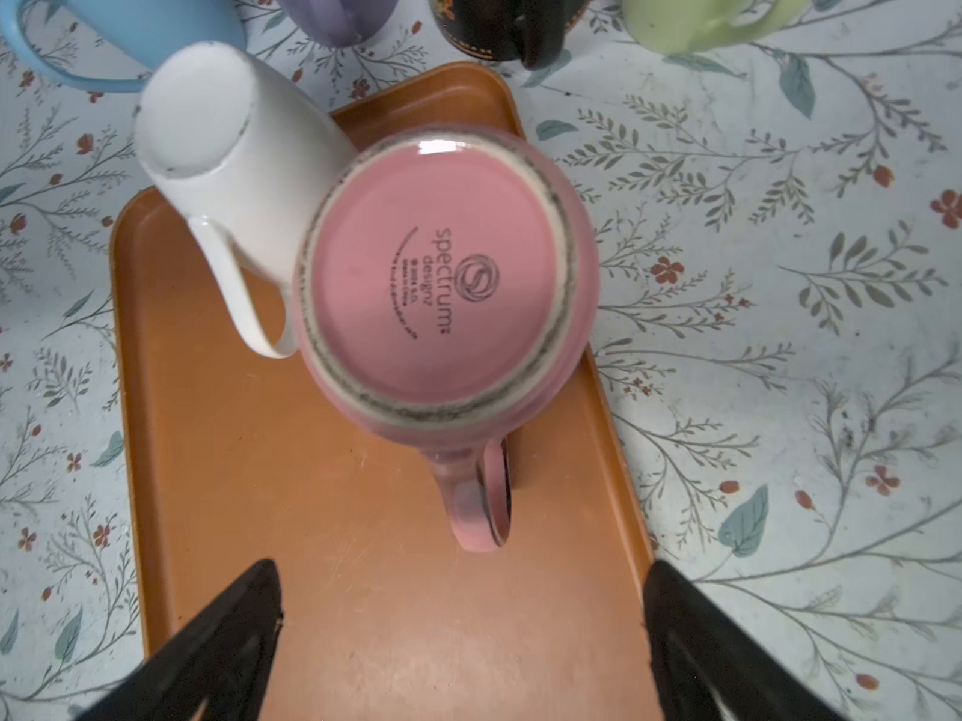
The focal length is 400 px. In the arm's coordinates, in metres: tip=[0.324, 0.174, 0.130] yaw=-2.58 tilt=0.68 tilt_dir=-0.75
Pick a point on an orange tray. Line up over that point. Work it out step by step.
Orange tray: at (425, 629)
Spot straight below the gripper: (486, 531)
Gap right in the picture ≈ -0.041 m
Gap up in the picture ≈ -0.060 m
Picture right, in the arm's axes = (cos(yaw), sin(yaw)) = (cos(-2.58), sin(-2.58)) = (-0.846, -0.533)
Picture up, in the arm's axes = (-sin(yaw), cos(yaw)) = (0.533, -0.846)
Move = gap right × picture right + gap up × picture up = -0.041 × (-0.846, -0.533) + (-0.060) × (0.533, -0.846) = (0.003, 0.073) m
Target = tip + move = (0.324, 0.174) + (0.003, 0.073) = (0.327, 0.247) m
Distance to move = √(0.003² + 0.073²) = 0.073 m
Lined up before the move (within 0.02 m)? 0.073 ≥ 0.02, so no
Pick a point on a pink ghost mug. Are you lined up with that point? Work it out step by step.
Pink ghost mug: at (445, 291)
Spot straight below the gripper: (486, 531)
Gap right in the picture ≈ -0.003 m
Gap up in the picture ≈ 0.066 m
Picture right, in the arm's axes = (cos(yaw), sin(yaw)) = (cos(-2.58), sin(-2.58)) = (-0.846, -0.533)
Picture up, in the arm's axes = (-sin(yaw), cos(yaw)) = (0.533, -0.846)
Move = gap right × picture right + gap up × picture up = -0.003 × (-0.846, -0.533) + 0.066 × (0.533, -0.846) = (0.038, -0.054) m
Target = tip + move = (0.324, 0.174) + (0.038, -0.054) = (0.362, 0.120) m
Distance to move = √(0.038² + (-0.054)²) = 0.066 m
Lined up (within 0.02 m)? 0.066 ≥ 0.02, so no
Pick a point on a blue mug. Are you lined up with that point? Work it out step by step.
Blue mug: at (148, 28)
Spot straight below the gripper: (486, 531)
Gap right in the picture ≈ -0.191 m
Gap up in the picture ≈ 0.243 m
Picture right, in the arm's axes = (cos(yaw), sin(yaw)) = (cos(-2.58), sin(-2.58)) = (-0.846, -0.533)
Picture up, in the arm's axes = (-sin(yaw), cos(yaw)) = (0.533, -0.846)
Move = gap right × picture right + gap up × picture up = -0.191 × (-0.846, -0.533) + 0.243 × (0.533, -0.846) = (0.291, -0.104) m
Target = tip + move = (0.324, 0.174) + (0.291, -0.104) = (0.615, 0.070) m
Distance to move = √(0.291² + (-0.104)²) = 0.309 m
Lined up (within 0.02 m)? 0.309 ≥ 0.02, so no
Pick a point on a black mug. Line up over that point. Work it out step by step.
Black mug: at (493, 28)
Spot straight below the gripper: (486, 531)
Gap right in the picture ≈ 0.002 m
Gap up in the picture ≈ 0.235 m
Picture right, in the arm's axes = (cos(yaw), sin(yaw)) = (cos(-2.58), sin(-2.58)) = (-0.846, -0.533)
Picture up, in the arm's axes = (-sin(yaw), cos(yaw)) = (0.533, -0.846)
Move = gap right × picture right + gap up × picture up = 0.002 × (-0.846, -0.533) + 0.235 × (0.533, -0.846) = (0.124, -0.200) m
Target = tip + move = (0.324, 0.174) + (0.124, -0.200) = (0.448, -0.026) m
Distance to move = √(0.124² + (-0.200)²) = 0.235 m
Lined up before the move (within 0.02 m)? 0.235 ≥ 0.02, so no
